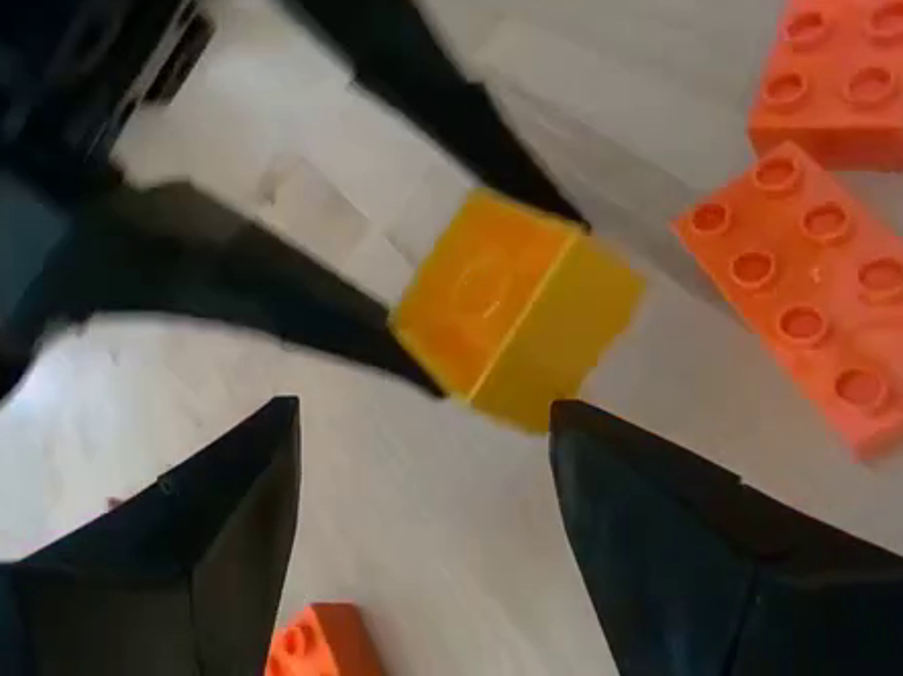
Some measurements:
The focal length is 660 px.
The lateral move that lines the hand up with the orange block located at (887, 347) is 3 in to the right.
Expressed in the hand's own frame, the displacement to the orange brick located at (321, 646) is 1 in to the left, 4 in down and 2 in forward.
Straight-line range from the fingertips to the small yellow block located at (512, 316): 1 in.
